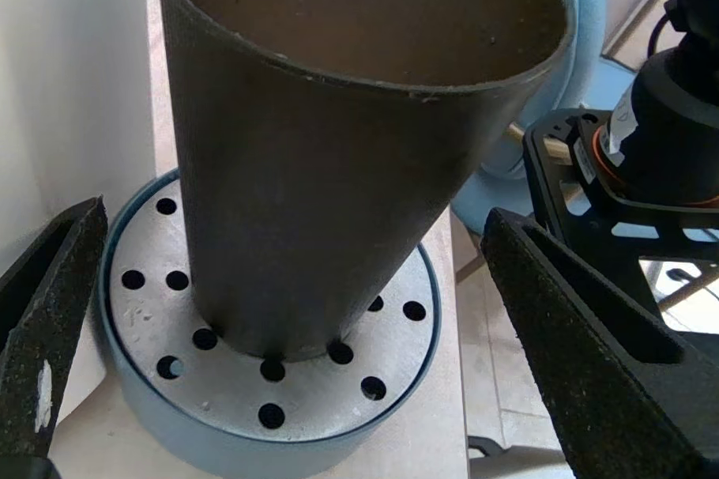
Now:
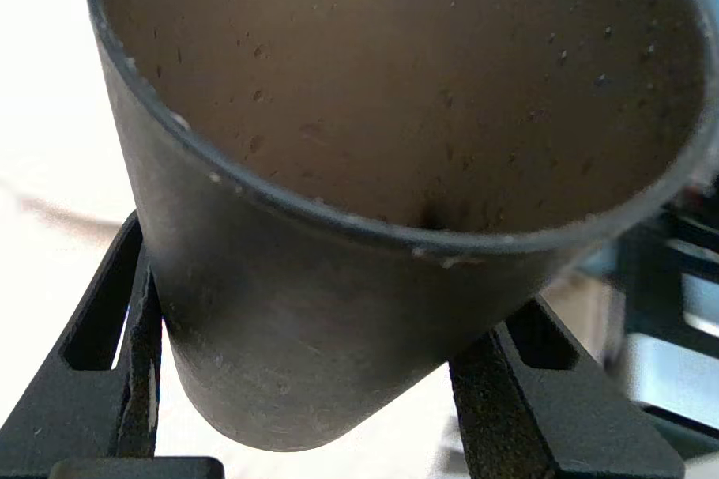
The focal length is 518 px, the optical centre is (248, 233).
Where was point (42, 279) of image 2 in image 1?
out of view
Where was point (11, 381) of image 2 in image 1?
out of view
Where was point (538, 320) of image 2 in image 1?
on the gripper
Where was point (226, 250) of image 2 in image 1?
on the gripper
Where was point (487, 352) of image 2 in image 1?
on the gripper
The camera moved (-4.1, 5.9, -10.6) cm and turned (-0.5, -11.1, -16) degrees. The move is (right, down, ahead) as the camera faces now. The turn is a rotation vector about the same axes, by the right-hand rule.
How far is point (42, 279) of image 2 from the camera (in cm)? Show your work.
Match in image 1: out of view, so can't triangulate
Depth by eye ≈ 27.6 cm
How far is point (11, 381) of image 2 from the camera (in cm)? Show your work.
Match in image 1: out of view, so can't triangulate
Depth by eye ≈ 24.2 cm
